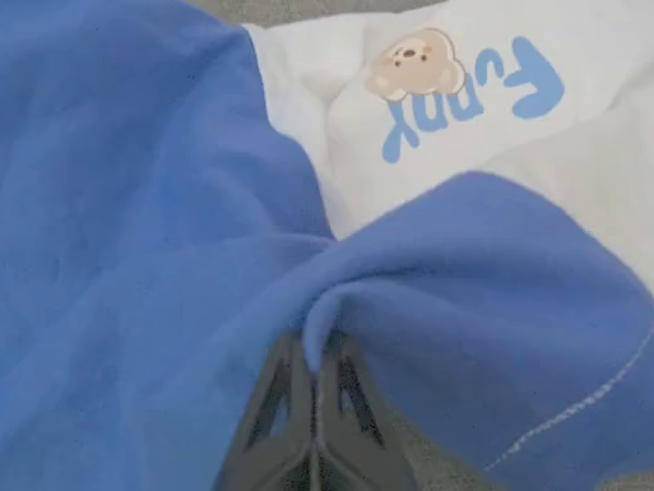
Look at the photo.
(1) The spot at (70,68) or the spot at (550,336): which one is farther away from the camera?
Solution: spot at (70,68)
(2) Is the camera more than 0.079 m away from the spot at (199,287)? Return a boolean.
Solution: True
(3) Is a small bear visible? Return a boolean.
Solution: True
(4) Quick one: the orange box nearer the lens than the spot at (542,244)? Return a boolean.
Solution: Not in this picture
